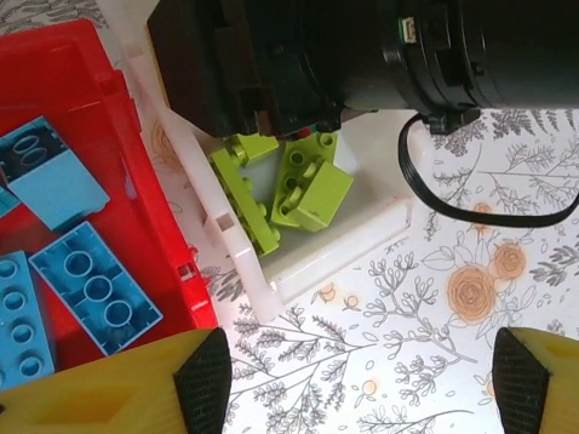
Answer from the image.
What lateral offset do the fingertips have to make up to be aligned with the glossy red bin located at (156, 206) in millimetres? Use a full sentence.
The sideways correction needed to align the end effector with the glossy red bin located at (156, 206) is 87 millimetres left.
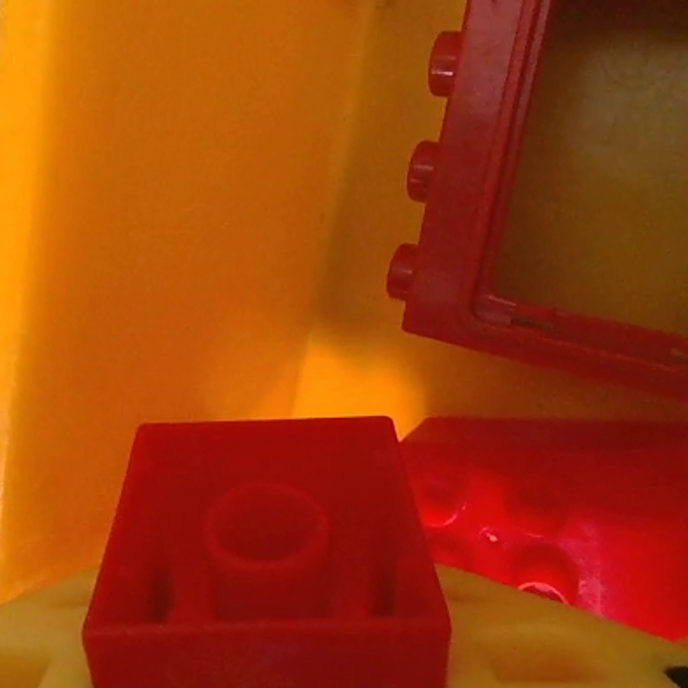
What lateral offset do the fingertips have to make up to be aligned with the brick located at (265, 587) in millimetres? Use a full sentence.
The sideways correction needed to align the end effector with the brick located at (265, 587) is 1 millimetre left.
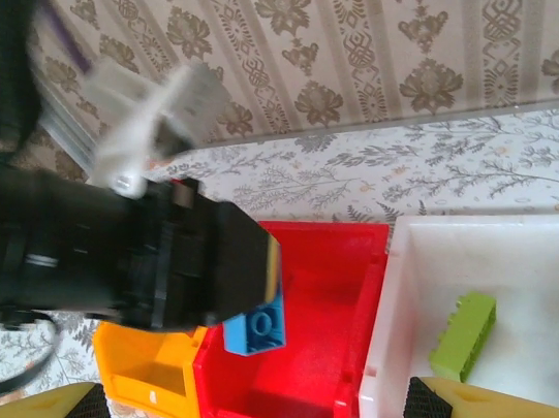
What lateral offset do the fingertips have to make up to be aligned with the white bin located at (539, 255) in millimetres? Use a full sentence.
The sideways correction needed to align the end effector with the white bin located at (539, 255) is 197 millimetres right.
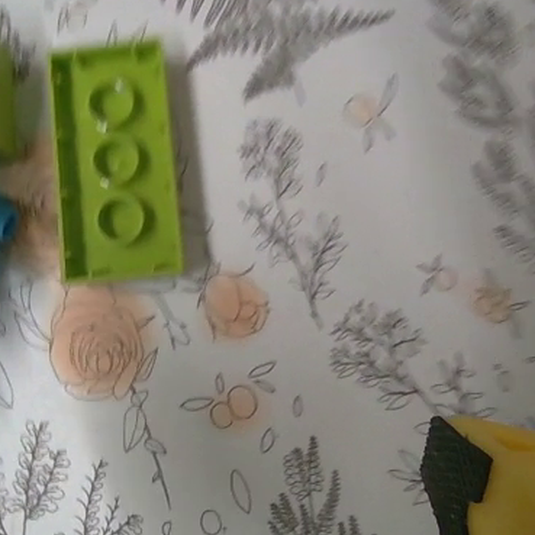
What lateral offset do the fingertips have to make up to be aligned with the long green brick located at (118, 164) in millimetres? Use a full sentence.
The sideways correction needed to align the end effector with the long green brick located at (118, 164) is 22 millimetres left.
